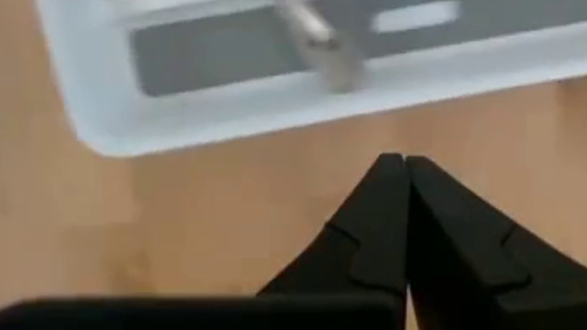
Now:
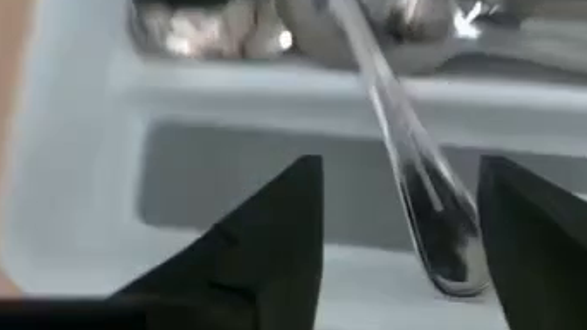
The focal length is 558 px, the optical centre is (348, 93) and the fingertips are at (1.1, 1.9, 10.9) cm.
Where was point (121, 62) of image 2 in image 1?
[96, 2]
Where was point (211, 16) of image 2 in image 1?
out of view
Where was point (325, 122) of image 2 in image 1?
[240, 4]
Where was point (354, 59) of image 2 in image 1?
out of view
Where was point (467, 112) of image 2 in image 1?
out of view
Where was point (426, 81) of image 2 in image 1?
out of view
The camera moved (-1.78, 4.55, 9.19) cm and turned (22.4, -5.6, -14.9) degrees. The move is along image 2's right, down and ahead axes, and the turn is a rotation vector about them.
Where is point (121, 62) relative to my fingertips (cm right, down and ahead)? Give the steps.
Same point in image 1: (96, 2)
Lens distortion: small
Without the rotation = (96, 2) rotated by (-22.4, 5.6, 14.9) degrees = (163, 167)
Disparity in y = 167 - 62 = 105 px
Pixels from centre = 167 - 93 = 74 px
Depth = (focal length · move down - pixels from centre · move ahead) / disparity = (558 · 4.55 - 74 · 9.19) / 105 = (2538.9 - 680.06) / 105 = 1858.84 / 105 = 17.7 cm
Right of the camera = (x - centre x) · depth / focal length = (121 - 348) · 17.7 / 558 = -7.2 cm
Down from the camera = (y - centre y) · depth / focal length = (62 - 93) · 17.7 / 558 = -1.0 cm
Offset = (right, down, depth) - fingertips = (-7.2, -1.0, 17.7) - (1.1, 1.9, 10.9) = (-8.3, -2.9, 6.8) cm
Is that point where the fingertips would close? no
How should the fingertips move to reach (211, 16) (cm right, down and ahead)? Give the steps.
Same point in image 1: out of view, so can't triangulate
Estimated depth ≈ 17.8 cm
Right of the camera = (x - centre x) · depth / focal length = (211 - 348) · 17.8 / 558 = -4.4 cm
Down from the camera = (y - centre y) · depth / focal length = (16 - 93) · 17.8 / 558 = -2.5 cm
Offset = (right, down, depth) - fingertips = (-4.4, -2.5, 17.8) - (1.1, 1.9, 10.9) = (-5.5, -4.4, 6.9) cm
Is that point where the fingertips would close? no
